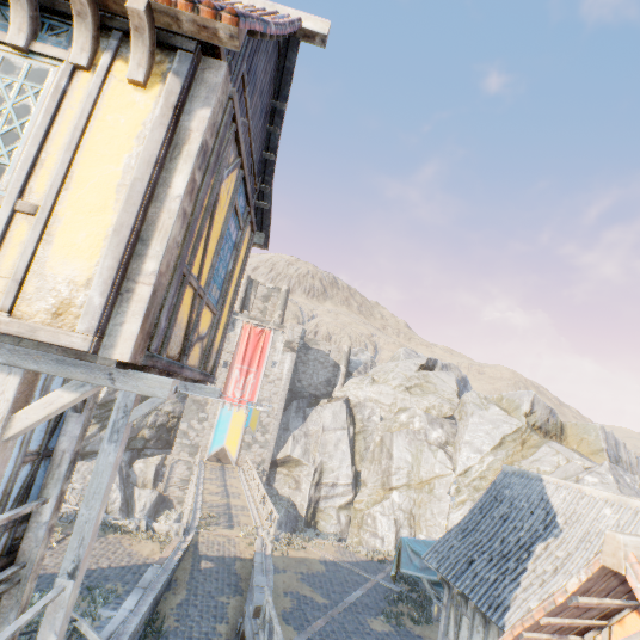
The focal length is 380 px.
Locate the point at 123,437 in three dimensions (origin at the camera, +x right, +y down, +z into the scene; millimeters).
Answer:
(-2985, 1802, 5904)

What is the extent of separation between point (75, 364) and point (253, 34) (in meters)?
3.74

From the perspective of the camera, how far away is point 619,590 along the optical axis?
3.74 meters

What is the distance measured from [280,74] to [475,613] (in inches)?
490

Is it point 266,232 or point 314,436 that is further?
point 314,436

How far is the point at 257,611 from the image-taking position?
12.0 metres

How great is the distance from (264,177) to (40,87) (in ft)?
13.8

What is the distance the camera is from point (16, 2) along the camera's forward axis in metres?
3.43

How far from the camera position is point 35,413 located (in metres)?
3.36

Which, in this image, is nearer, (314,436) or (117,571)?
(117,571)

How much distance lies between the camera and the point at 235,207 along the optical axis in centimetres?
546

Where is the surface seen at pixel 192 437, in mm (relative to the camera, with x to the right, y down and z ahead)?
(-11735, 10954, 35627)

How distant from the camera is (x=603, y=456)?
101 ft

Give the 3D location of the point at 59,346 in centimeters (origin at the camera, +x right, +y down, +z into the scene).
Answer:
(-210, 22, 317)

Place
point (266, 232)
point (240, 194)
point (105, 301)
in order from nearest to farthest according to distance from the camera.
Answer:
1. point (105, 301)
2. point (240, 194)
3. point (266, 232)

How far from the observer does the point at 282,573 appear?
1579 centimetres

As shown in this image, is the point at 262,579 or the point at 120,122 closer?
the point at 120,122

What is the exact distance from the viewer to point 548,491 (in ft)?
32.9

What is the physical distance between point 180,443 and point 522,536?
105 ft

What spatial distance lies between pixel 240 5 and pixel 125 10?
302 centimetres

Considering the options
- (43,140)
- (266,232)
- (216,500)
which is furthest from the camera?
(216,500)

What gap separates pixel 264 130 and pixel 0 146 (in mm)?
4275

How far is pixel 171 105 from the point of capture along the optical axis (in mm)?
3551
